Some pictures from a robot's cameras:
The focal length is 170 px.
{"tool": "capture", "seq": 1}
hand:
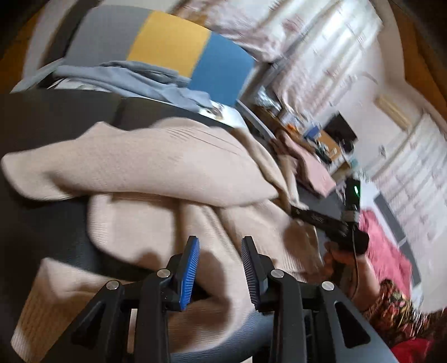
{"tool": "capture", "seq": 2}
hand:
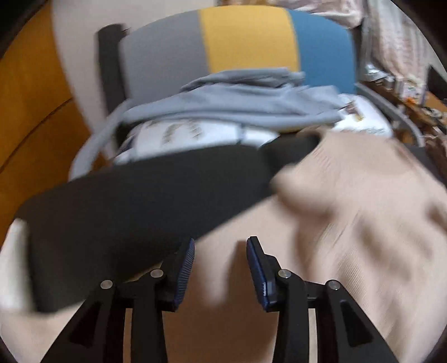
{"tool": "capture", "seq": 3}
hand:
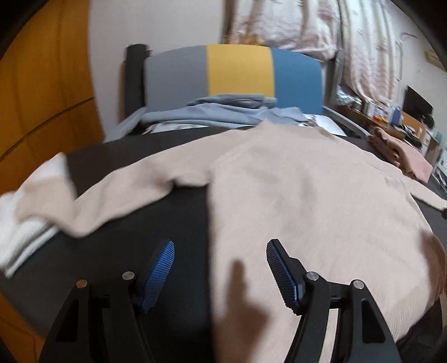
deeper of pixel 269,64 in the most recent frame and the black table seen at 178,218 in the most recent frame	pixel 269,64 in the most recent frame
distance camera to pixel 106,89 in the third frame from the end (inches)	19.2
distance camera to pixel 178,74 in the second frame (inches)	21.8
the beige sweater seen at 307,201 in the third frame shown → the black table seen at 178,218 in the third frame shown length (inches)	7.3
